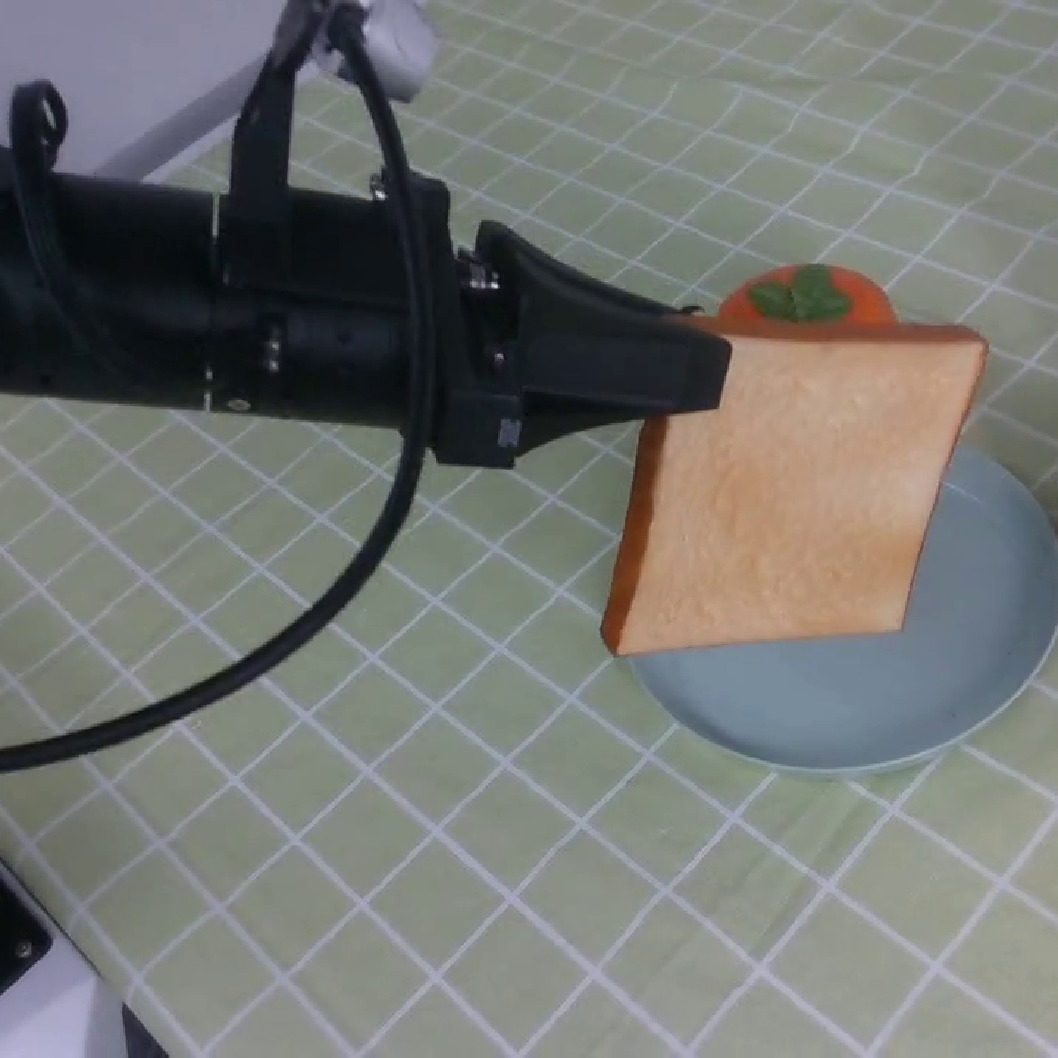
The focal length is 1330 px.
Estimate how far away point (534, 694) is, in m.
0.59
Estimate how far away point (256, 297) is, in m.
0.34
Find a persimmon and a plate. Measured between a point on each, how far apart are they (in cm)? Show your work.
Persimmon: at (804, 291), depth ≈ 62.9 cm
Plate: at (830, 707), depth ≈ 54.5 cm
Offset in the image plane ≈ 18.7 cm
Depth offset = 62.9 − 54.5 = 8.4 cm
Total distance = √(offset in the image plane² + depth offset²) = √(18.7² + 8.4²) = 20.5 cm
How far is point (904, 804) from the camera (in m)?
0.51
